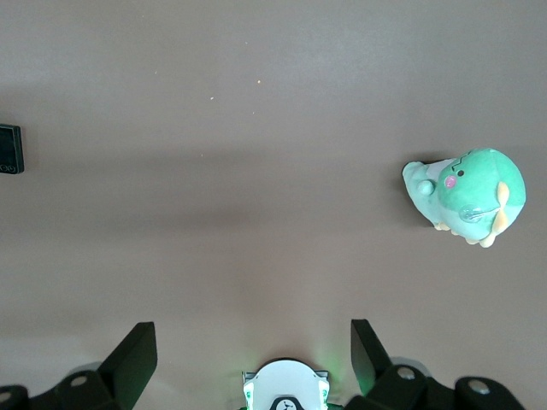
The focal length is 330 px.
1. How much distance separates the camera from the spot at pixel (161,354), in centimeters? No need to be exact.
71
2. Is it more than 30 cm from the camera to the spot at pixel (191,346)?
yes
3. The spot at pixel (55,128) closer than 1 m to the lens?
yes
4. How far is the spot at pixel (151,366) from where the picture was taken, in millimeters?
144
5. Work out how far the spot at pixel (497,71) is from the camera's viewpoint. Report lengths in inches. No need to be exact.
21
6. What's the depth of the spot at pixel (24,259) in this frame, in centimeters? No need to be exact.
64
